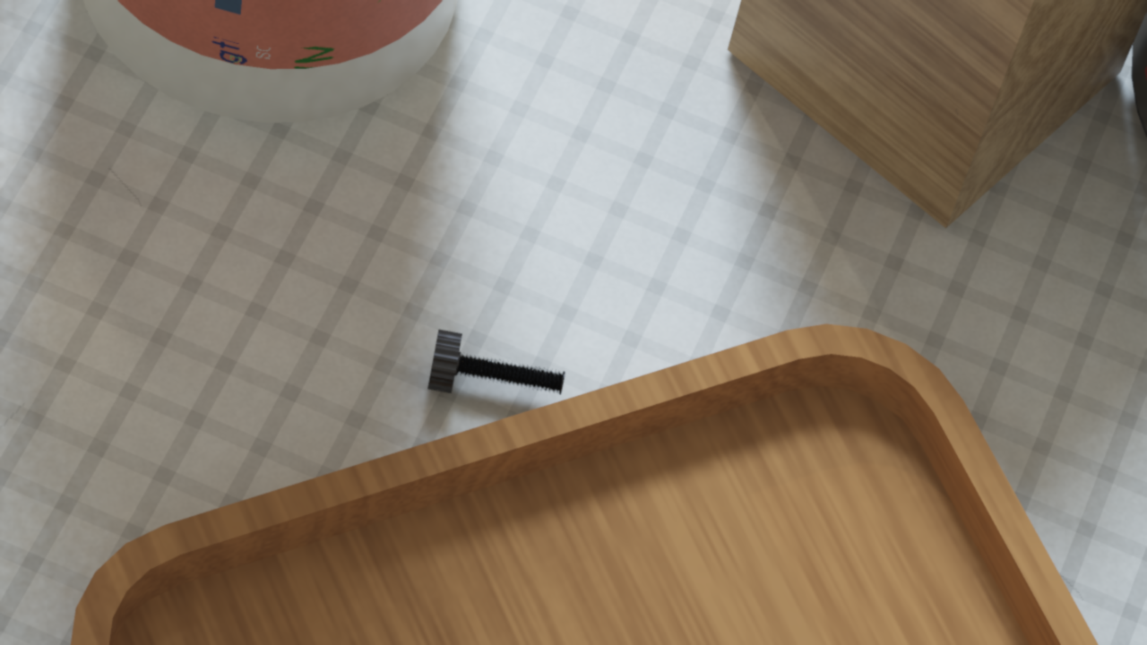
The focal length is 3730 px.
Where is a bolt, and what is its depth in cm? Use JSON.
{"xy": [505, 372], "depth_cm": 58.4}
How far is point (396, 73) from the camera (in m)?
0.613
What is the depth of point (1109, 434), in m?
0.599
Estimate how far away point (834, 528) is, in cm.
57.9
